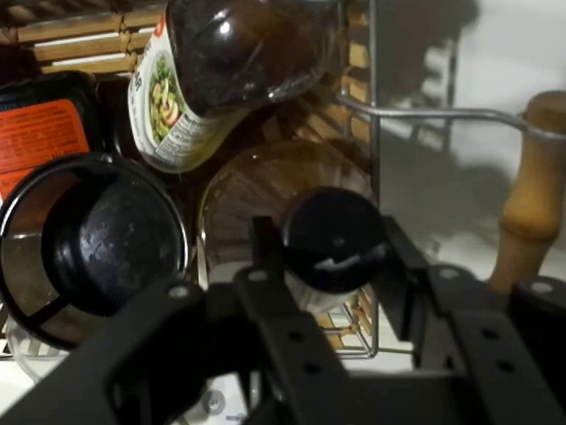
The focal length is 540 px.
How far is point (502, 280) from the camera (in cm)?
22.7
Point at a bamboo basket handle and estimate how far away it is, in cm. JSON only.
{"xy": [542, 204], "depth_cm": 19.8}
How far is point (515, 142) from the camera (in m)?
0.328
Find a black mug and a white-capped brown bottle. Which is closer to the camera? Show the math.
Black mug: at (91, 248), depth ≈ 25.4 cm
White-capped brown bottle: at (253, 26), depth ≈ 17.2 cm
Comparison: 17.2 < 25.4
Answer: white-capped brown bottle
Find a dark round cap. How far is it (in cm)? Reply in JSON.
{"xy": [338, 240], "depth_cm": 15.3}
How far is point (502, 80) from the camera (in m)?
0.304
